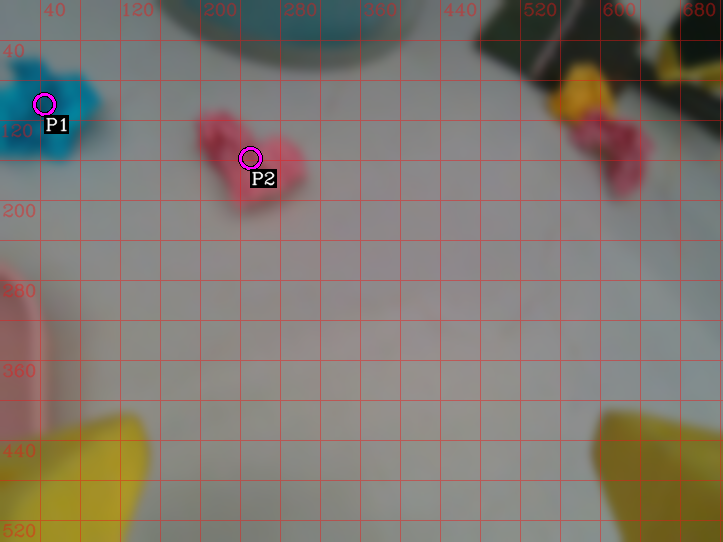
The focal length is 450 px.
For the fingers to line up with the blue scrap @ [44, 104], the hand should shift 16.1 cm left.
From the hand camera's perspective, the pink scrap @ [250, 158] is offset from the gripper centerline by 2.5 cm up.
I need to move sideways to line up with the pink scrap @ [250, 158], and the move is 6.1 cm left.
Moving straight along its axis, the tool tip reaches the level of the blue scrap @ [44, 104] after 16.3 cm.
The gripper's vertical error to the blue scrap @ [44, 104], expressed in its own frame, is 5.2 cm up.
